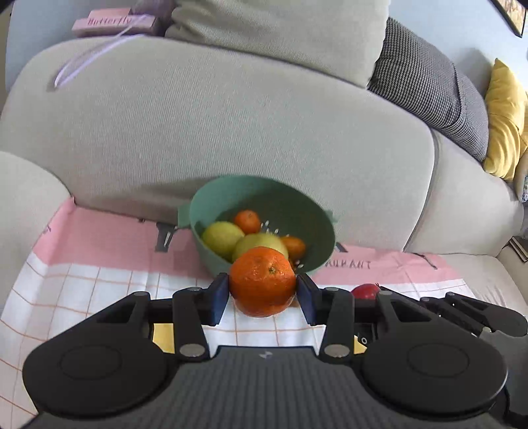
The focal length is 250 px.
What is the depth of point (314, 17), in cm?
31.9
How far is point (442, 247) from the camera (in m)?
0.585
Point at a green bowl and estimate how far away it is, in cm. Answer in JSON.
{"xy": [290, 212], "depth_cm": 40.2}
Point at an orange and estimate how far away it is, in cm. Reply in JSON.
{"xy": [261, 276], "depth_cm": 13.4}
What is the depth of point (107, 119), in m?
0.307
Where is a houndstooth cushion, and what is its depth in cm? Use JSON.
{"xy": [415, 76], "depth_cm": 41.0}
